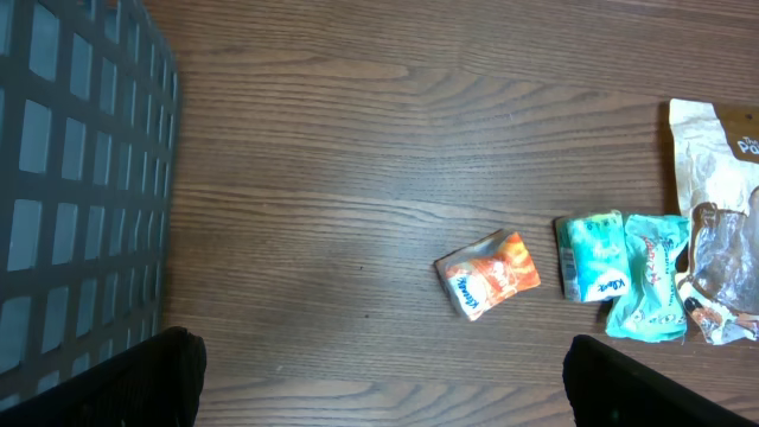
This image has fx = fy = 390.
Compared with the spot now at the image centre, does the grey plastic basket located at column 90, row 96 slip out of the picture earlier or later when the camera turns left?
later

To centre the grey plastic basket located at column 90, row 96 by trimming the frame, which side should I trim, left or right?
right

